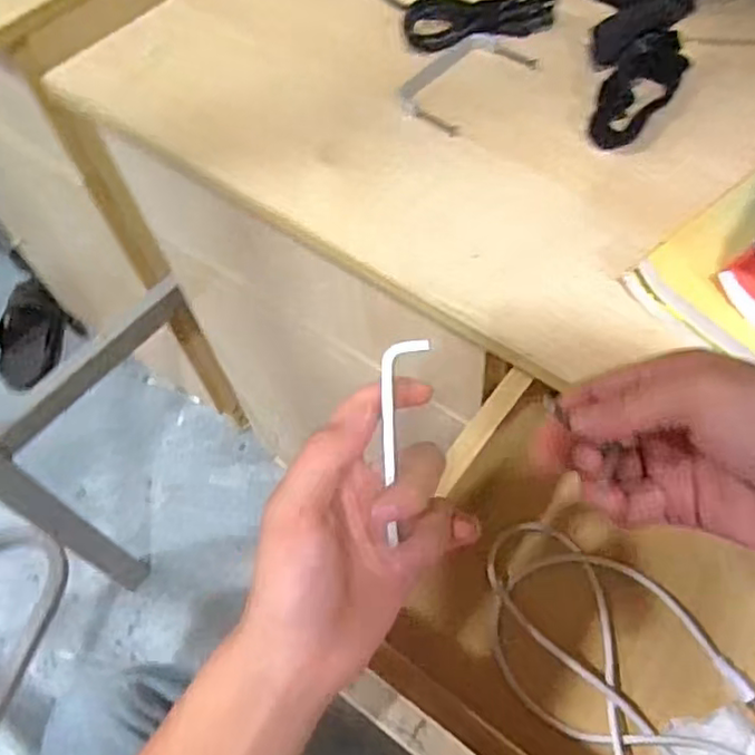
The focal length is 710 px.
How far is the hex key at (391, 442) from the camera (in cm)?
32.4
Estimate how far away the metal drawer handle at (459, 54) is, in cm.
52.5
